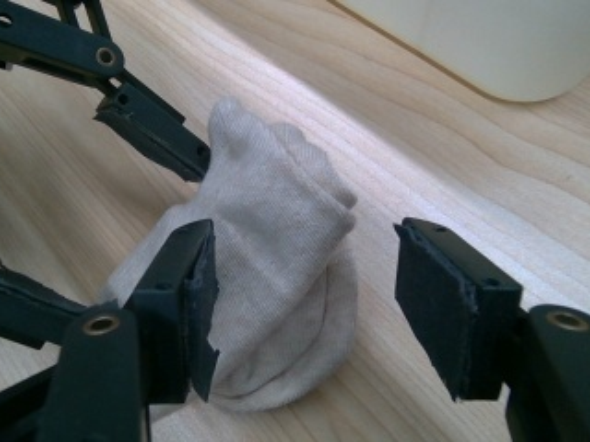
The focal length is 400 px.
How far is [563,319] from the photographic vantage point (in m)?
0.066

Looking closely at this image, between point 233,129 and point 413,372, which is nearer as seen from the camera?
point 233,129

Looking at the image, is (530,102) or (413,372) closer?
(413,372)

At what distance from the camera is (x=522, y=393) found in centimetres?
6.6

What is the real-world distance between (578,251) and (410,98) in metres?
0.083

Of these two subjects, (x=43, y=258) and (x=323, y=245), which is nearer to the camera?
(x=323, y=245)

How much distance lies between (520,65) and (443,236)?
0.304ft

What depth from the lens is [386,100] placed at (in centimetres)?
16.8

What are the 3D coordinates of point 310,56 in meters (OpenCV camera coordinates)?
(0.007, -0.073, 0.178)

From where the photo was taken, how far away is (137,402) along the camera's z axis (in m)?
0.046

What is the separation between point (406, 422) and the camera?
12.6cm

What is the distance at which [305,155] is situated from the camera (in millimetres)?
90

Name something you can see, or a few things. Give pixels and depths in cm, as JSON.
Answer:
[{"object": "sock", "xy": [268, 249], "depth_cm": 8.9}]

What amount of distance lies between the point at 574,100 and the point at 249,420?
0.561 ft

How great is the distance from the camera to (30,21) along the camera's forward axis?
9.5cm

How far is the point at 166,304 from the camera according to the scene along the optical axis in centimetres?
6.1

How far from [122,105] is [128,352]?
0.083 metres

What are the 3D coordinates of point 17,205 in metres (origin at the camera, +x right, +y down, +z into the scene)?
(-0.116, -0.007, 0.160)
